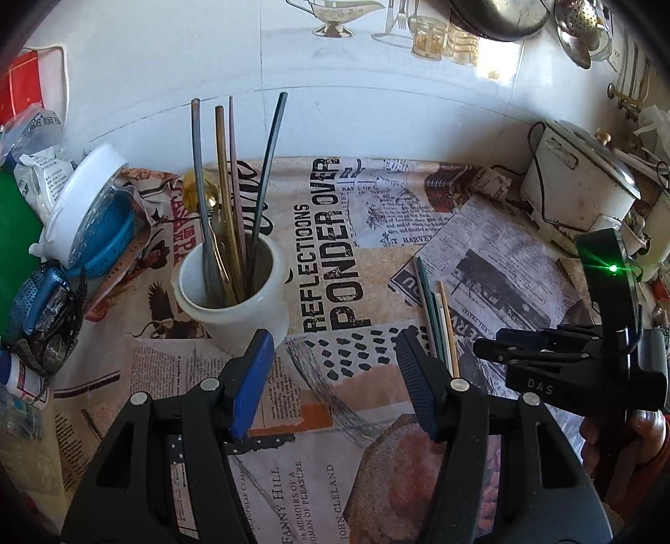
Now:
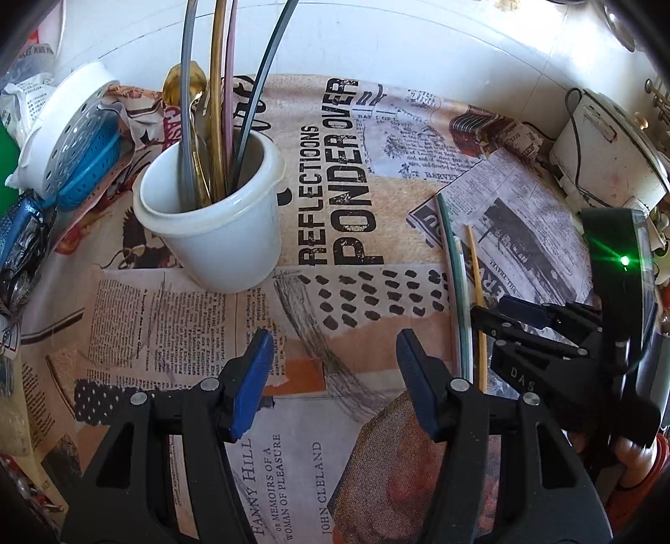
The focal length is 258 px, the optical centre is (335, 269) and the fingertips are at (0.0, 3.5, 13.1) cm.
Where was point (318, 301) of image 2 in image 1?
[321, 359]
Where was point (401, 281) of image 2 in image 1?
[386, 338]
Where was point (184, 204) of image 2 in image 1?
[212, 297]
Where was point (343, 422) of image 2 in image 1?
[349, 448]
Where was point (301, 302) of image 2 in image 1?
[309, 361]
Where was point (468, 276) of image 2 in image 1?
[445, 324]
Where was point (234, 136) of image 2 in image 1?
[246, 238]
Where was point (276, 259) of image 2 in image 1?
[286, 329]
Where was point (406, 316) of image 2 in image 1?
[391, 364]
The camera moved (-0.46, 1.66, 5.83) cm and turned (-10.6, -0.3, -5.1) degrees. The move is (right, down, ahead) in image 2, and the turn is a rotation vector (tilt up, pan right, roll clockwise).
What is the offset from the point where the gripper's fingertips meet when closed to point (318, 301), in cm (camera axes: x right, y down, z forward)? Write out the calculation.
Match in image 1: (321, 359)
Lens distortion: small
Corrected for the turn = (321, 359) rotated by (10.6, 0.3, 5.1) degrees = (317, 307)
Parallax in y = 307 - 301 = 6 px, too small to triangulate
Estimated depth ≈ 19.0 cm
Right of the camera = (x - centre x) · depth / focal length = (318 - 335) · 19.0 / 258 = -1.3 cm
Down from the camera = (y - centre y) · depth / focal length = (301 - 269) · 19.0 / 258 = 2.4 cm
From the fingertips = (right, down, depth) - fingertips = (-1.3, 2.4, 19.0) - (0.0, 3.5, 13.1) = (-1.3, -1.1, 5.9) cm
Would closing now pinch that exact spot? no
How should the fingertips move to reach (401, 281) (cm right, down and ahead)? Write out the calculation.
Match in image 1: (386, 338)
Lens distortion: small
Corrected for the turn = (386, 338) rotated by (10.6, 0.3, 5.1) degrees = (382, 293)
Parallax in x = 382 - 401 = -19 px
Pixels from centre = 382 - 335 = 47 px
Depth = (focal length · move right - pixels from centre · move ahead) / parallax = (258 · (-0.46) - 47 · 5.83) / (-19) = (-118.68 - 274.01) / (-19) = -392.69 / (-19) = 20.7 cm
Right of the camera = (x - centre x) · depth / focal length = (401 - 335) · 20.7 / 258 = 5.3 cm
Down from the camera = (y - centre y) · depth / focal length = (281 - 269) · 20.7 / 258 = 1.0 cm
From the fingertips = (right, down, depth) - fingertips = (5.3, 1.0, 20.7) - (0.0, 3.5, 13.1) = (5.3, -2.5, 7.6) cm
Would closing now pinch that exact spot? no
